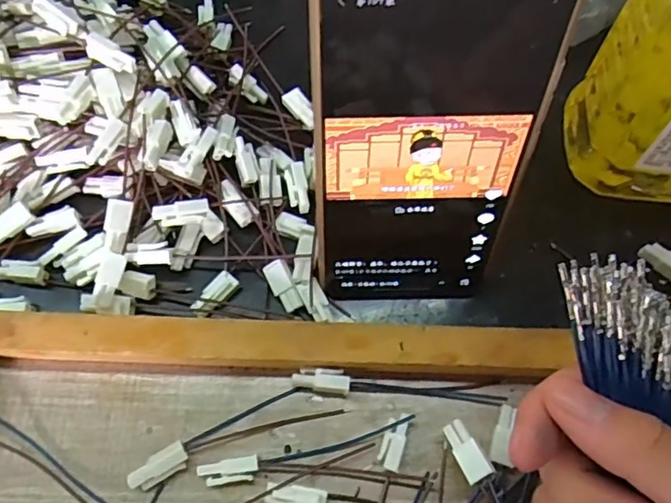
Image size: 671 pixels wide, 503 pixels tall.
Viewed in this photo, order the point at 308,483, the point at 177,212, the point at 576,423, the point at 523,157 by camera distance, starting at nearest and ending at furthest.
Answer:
1. the point at 576,423
2. the point at 523,157
3. the point at 308,483
4. the point at 177,212

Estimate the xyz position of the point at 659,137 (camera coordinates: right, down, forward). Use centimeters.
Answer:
(14.5, -5.1, 25.8)

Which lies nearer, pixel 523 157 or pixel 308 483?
pixel 523 157

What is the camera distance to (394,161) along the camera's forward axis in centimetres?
21.3

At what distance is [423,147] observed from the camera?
20.7 cm

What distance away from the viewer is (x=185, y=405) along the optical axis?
260mm

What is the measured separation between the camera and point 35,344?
0.253m

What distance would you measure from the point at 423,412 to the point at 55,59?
0.254 metres

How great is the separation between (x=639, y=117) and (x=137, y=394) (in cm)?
26.0

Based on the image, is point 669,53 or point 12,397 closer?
point 669,53

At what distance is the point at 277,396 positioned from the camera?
0.260 metres

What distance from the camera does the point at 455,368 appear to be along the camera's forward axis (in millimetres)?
250

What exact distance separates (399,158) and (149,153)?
0.436 feet

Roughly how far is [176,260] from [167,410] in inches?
2.86

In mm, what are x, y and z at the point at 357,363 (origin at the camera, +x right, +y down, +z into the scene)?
(9, 48, 249)

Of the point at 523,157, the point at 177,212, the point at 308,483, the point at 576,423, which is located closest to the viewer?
the point at 576,423

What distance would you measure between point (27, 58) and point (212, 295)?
0.157m

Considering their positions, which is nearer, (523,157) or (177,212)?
(523,157)

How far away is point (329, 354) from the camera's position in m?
0.249

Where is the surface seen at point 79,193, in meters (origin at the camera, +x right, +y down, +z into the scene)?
(-0.136, -0.031, 0.306)

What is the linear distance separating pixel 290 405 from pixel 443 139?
135 mm

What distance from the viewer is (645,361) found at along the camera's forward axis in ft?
0.565

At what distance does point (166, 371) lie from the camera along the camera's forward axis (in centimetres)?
26.7
